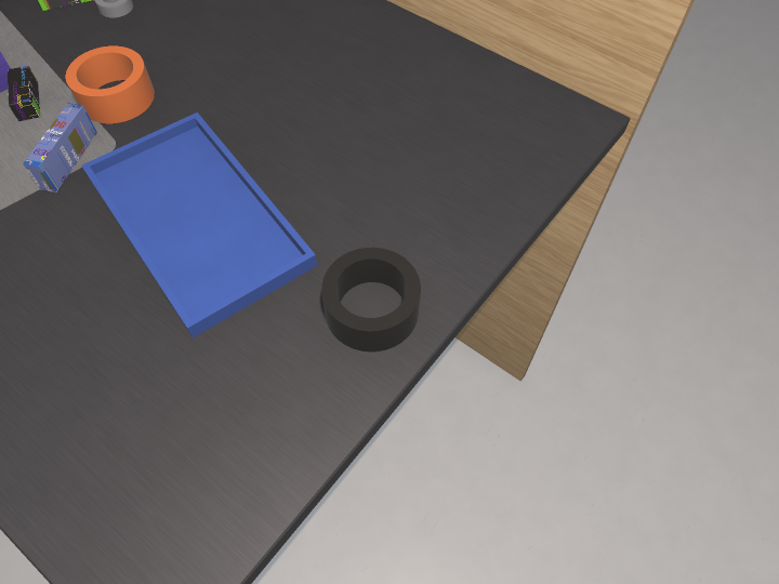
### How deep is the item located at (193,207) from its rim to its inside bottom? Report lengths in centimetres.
1.5 centimetres

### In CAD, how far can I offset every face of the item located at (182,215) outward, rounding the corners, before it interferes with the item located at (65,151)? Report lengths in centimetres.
2.6 centimetres

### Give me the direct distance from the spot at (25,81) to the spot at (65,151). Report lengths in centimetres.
15.9 centimetres

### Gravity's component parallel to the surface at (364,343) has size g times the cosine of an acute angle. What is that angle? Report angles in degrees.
0°

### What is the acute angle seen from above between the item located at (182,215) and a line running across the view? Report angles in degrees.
53°

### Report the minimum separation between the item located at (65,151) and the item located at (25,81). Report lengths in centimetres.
7.0 centimetres

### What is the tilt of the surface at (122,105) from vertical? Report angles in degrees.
0°

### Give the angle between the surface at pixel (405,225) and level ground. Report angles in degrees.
0°

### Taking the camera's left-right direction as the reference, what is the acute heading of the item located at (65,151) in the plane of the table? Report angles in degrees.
76°

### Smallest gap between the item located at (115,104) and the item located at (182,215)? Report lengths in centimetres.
6.7 centimetres

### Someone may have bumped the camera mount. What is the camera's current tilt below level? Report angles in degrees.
58°

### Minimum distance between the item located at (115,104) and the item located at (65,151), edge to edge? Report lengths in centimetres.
1.9 centimetres

